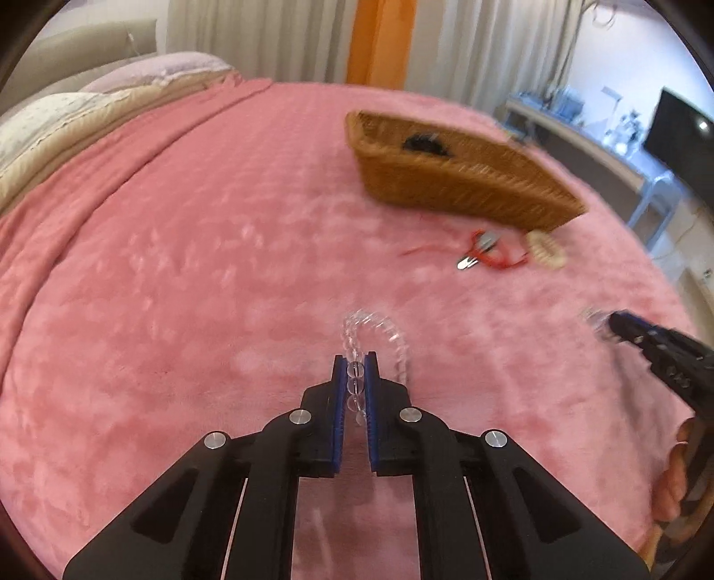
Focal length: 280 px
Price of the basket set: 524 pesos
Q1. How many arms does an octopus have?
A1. An octopus has eight arms.

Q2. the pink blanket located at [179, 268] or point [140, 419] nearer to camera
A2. point [140, 419]

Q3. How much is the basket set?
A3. 524 pesos

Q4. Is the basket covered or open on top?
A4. Open on top

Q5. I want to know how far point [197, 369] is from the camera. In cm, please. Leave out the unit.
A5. 12.3

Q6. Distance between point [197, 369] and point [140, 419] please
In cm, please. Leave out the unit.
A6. 4.5

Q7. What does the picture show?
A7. A black gripper is over a pink bed cover with a clear beaded strand, a brown basket and a few small items on it, while another gripper is held at the right.

